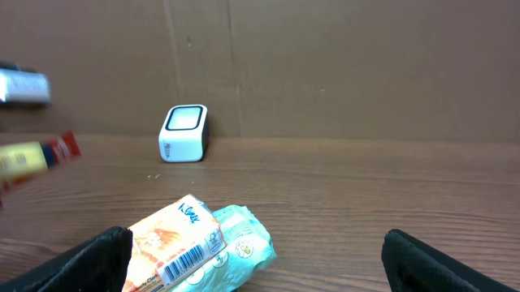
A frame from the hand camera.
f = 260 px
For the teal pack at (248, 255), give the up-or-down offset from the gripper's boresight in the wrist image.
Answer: The vertical component of the teal pack at (248, 255)'s offset from the gripper axis, in the wrist image, is 7.8 centimeters down.
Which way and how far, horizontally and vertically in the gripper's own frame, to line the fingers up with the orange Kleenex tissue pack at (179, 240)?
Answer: In the end effector's frame, pointing the fingers straight at the orange Kleenex tissue pack at (179, 240) calls for a shift of 5.3 centimeters left and 6.1 centimeters down.
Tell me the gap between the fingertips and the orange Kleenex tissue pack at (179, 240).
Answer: The gap from the gripper tips to the orange Kleenex tissue pack at (179, 240) is around 10.1 centimeters.
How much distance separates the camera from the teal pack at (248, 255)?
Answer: The teal pack at (248, 255) has a depth from the camera of 18.7 centimeters.
